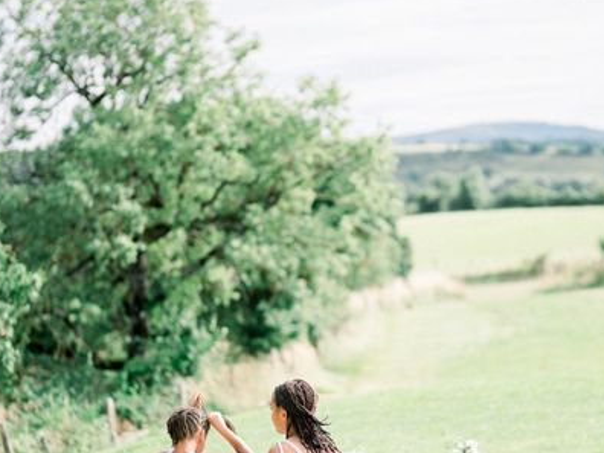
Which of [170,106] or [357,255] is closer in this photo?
[170,106]

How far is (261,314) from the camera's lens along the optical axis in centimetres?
2686

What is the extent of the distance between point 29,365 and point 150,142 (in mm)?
5438

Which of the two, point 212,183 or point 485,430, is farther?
point 212,183

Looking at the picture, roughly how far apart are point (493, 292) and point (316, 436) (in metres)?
41.4

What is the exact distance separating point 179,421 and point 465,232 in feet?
208

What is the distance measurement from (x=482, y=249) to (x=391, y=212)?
34505mm

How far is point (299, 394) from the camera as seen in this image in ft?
20.7

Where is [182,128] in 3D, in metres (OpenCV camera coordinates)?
(-2.64, -2.15, 23.54)

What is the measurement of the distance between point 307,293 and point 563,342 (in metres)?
11.7

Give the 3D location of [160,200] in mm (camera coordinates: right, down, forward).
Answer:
(-3194, -584, 24141)

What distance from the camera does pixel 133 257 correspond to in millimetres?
22317

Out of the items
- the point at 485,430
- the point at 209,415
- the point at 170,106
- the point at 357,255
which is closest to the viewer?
the point at 209,415

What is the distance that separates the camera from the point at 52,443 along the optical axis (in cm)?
1876

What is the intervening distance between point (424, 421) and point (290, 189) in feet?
34.4

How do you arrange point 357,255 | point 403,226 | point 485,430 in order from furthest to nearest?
point 403,226
point 357,255
point 485,430

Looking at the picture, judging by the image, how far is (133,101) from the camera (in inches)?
939

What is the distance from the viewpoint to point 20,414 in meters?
20.0

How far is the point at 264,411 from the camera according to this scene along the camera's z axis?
19.8m

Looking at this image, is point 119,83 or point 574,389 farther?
point 119,83

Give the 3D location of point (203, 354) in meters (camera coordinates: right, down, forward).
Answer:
(-2.22, 2.90, 23.93)

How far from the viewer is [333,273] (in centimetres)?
2795

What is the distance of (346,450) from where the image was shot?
1441cm
